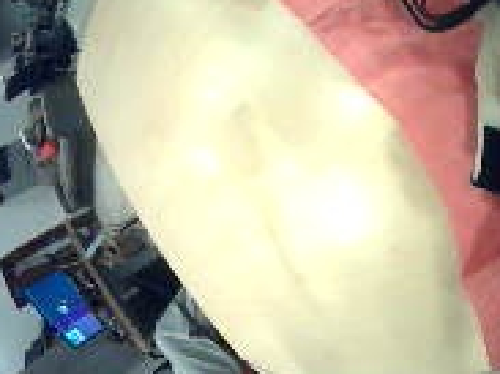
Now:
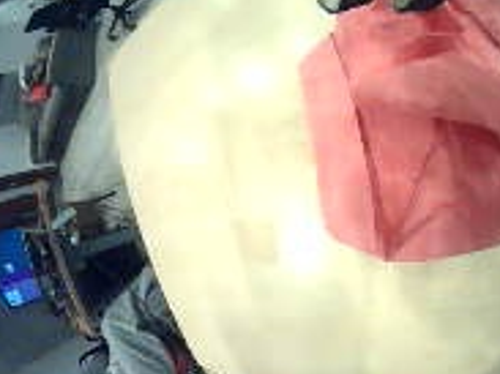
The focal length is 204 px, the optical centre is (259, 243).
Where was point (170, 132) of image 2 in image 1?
[127, 92]
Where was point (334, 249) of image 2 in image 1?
[354, 100]
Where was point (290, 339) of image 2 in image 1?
[340, 297]
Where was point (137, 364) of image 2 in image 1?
[199, 371]
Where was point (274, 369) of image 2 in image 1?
[330, 351]
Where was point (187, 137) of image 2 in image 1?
[139, 85]
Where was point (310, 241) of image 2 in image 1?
[311, 107]
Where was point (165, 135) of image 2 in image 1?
[124, 99]
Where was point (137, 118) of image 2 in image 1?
[103, 103]
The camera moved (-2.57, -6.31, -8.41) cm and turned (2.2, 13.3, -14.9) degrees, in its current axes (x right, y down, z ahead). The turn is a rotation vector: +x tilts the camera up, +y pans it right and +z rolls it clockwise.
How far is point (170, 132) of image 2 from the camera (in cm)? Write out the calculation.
Match in image 1: (127, 92)
Lens distortion: too large to triangulate
Depth ≈ 23.1 cm
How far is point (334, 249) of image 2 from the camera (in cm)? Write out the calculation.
Match in image 1: (354, 100)
Lens distortion: too large to triangulate
Depth ≈ 18.2 cm
